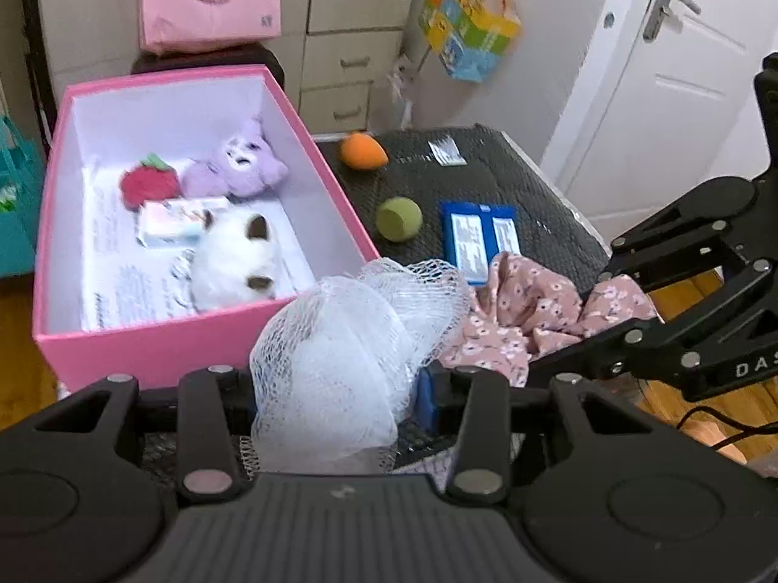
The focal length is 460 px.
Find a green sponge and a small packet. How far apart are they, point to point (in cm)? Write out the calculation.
Green sponge: pixel (400, 219), depth: about 41.9 cm
Small packet: pixel (170, 223), depth: about 39.1 cm
Gap in the image plane: about 20.5 cm
Depth gap = 41.9 - 39.1 = 2.8 cm
Distance = sqrt(gap in the image plane^2 + depth gap^2) = sqrt(20.5^2 + 2.8^2) = 20.7 cm
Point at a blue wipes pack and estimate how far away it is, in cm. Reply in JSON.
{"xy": [479, 235], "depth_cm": 44.8}
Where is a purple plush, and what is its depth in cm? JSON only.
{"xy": [234, 165], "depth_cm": 42.3}
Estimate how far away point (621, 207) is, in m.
1.265
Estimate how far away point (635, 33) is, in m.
0.787
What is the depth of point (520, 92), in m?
1.005
